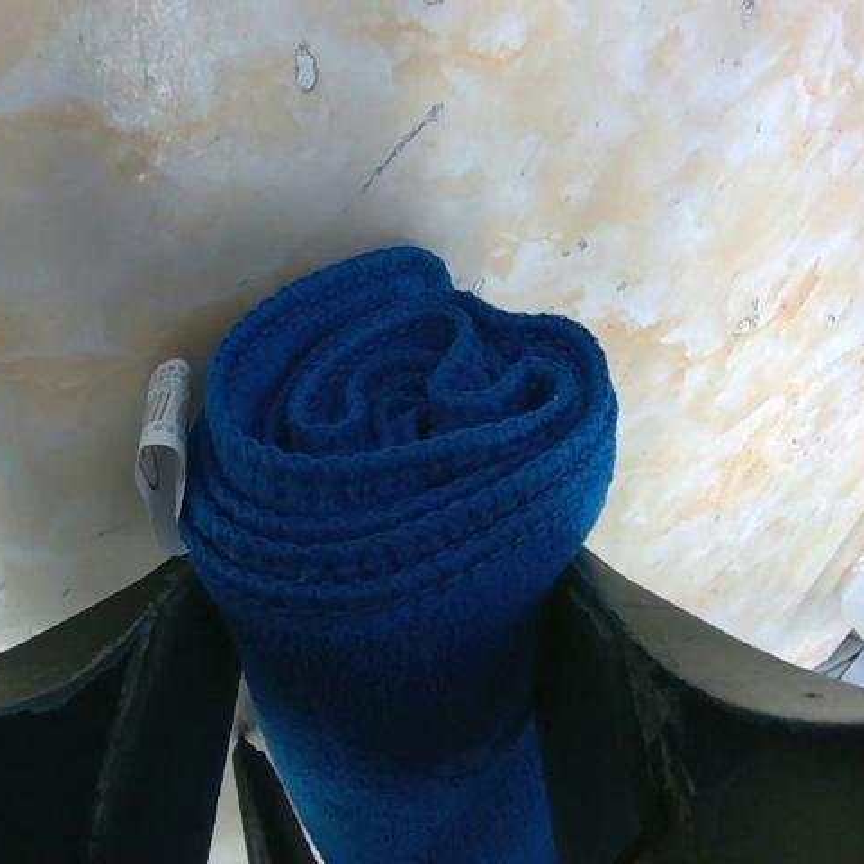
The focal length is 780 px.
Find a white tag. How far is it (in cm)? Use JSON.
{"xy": [164, 434], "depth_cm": 11.0}
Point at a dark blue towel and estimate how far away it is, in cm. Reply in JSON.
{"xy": [396, 522], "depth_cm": 10.3}
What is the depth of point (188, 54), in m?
0.099
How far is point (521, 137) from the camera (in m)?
0.139
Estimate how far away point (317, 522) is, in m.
0.103
